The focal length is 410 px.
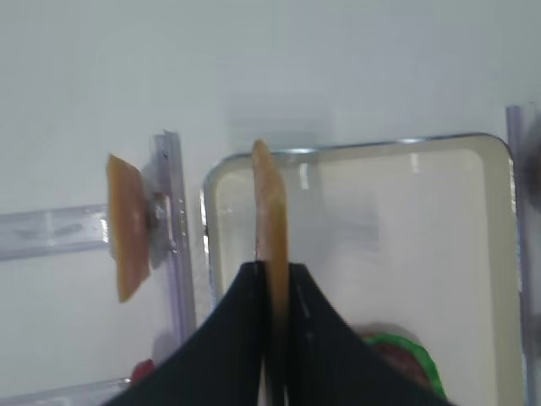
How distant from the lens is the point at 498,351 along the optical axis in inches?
13.94

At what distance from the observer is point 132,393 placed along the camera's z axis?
61mm

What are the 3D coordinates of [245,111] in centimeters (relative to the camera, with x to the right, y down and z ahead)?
(-2.0, -5.7, 32.8)

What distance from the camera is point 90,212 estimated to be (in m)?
0.307

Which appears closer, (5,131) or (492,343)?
(5,131)

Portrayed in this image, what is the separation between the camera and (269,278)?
10.3cm

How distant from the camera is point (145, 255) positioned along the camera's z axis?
294mm

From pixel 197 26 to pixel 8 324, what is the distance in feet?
0.851

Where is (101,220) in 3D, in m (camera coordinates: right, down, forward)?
(-0.126, 0.027, 0.308)

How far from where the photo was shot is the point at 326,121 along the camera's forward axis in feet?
1.105

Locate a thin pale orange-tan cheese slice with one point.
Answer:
[268, 212]

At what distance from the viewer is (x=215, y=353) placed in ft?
0.239

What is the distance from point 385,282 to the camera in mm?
346

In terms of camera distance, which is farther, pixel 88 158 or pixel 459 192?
pixel 459 192

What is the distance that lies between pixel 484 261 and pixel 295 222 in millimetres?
168

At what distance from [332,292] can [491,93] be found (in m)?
0.216
